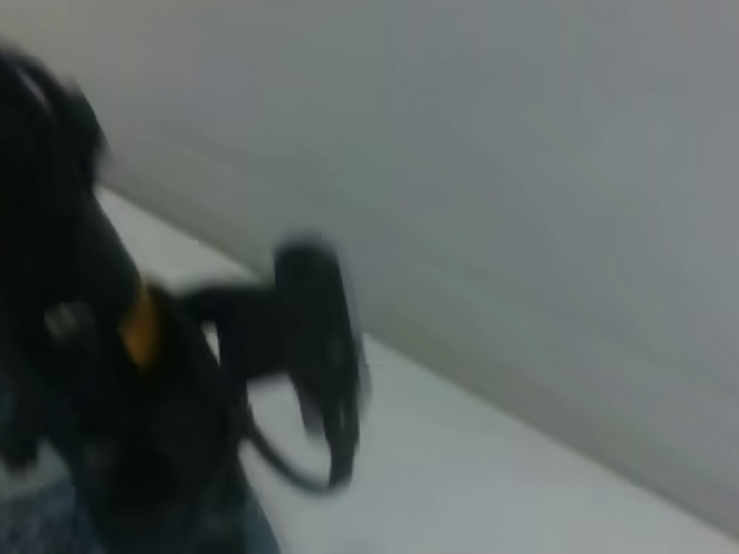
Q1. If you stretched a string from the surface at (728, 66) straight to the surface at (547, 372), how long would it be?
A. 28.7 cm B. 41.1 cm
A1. A

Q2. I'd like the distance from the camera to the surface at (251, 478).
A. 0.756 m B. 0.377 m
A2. A

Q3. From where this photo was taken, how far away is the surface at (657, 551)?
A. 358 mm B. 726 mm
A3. B

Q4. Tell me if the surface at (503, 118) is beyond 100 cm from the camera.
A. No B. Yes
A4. A

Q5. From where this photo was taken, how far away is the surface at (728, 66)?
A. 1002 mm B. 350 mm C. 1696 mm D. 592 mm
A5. D

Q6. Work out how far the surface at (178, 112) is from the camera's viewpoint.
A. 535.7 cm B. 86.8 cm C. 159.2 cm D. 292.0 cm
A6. B

